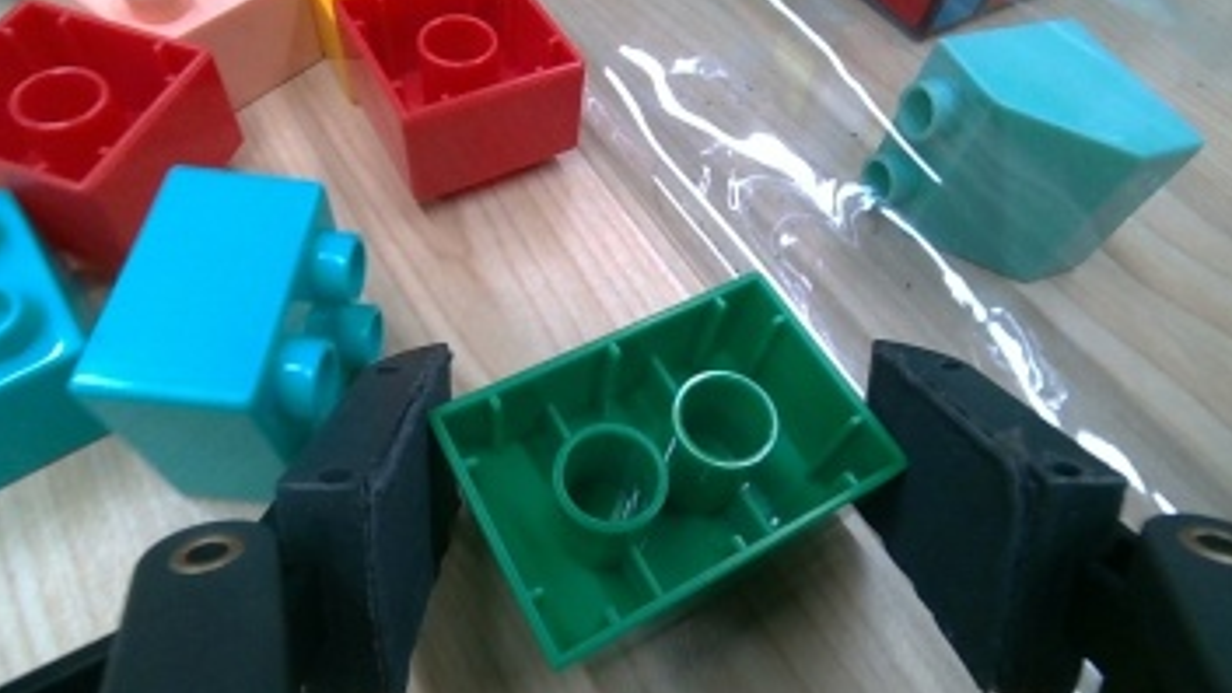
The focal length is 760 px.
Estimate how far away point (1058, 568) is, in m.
0.066
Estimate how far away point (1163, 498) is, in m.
0.116
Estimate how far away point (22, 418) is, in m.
0.096
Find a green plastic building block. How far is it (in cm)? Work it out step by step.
Position in the image: (1051, 141)
Edge pixels: (926, 63), (1111, 228)
Span in pixels = √((1111 − 926)² + (228 − 63)²) = 248 px
Actual span ≈ 4.1 cm
Distance = focal length × actual span ÷ span in pixels = 760 × 4.1 ÷ 248 = 12.6 cm
